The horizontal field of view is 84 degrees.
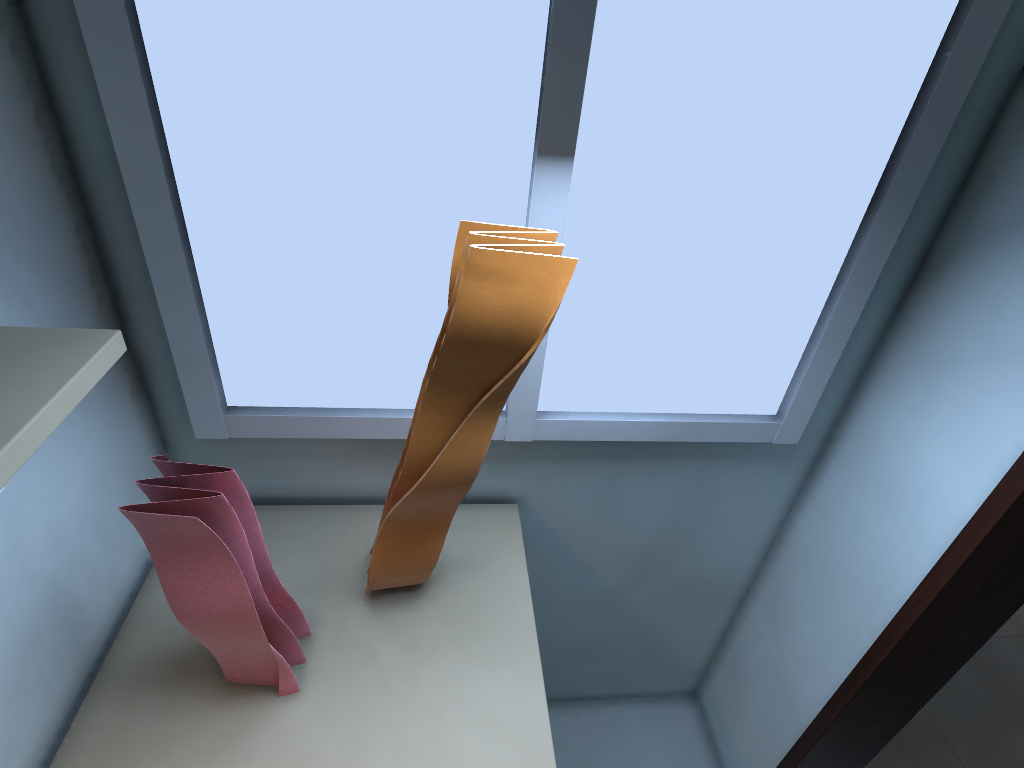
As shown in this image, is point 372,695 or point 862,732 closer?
point 372,695

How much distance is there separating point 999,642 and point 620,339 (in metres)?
1.974

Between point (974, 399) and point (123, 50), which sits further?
point (974, 399)

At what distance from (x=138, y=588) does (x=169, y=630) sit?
0.117 metres

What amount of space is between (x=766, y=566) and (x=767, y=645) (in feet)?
0.582

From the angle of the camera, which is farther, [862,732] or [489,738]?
[862,732]

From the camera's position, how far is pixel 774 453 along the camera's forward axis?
43.79 inches

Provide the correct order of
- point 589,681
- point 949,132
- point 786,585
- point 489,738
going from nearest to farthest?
point 489,738 < point 949,132 < point 786,585 < point 589,681

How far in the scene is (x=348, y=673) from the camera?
0.794 m

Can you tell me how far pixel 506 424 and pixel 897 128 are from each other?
2.298 ft

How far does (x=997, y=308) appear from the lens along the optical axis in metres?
0.777

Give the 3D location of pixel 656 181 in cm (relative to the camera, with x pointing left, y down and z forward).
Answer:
(-19.8, -27.7, 77.3)

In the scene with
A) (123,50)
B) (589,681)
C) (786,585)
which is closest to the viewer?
(123,50)

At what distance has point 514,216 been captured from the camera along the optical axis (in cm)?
78.0

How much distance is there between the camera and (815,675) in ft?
3.696

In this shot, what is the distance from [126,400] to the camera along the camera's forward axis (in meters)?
0.841

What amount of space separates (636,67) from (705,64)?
8.7cm

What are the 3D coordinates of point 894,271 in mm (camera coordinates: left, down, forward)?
(-615, -181, 907)

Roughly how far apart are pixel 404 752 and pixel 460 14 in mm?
897

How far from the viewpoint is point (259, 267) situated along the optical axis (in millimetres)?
785

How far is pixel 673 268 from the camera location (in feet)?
2.785

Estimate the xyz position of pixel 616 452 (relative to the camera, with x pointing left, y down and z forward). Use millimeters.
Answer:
(-198, 130, 1069)

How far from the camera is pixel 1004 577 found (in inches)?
33.06
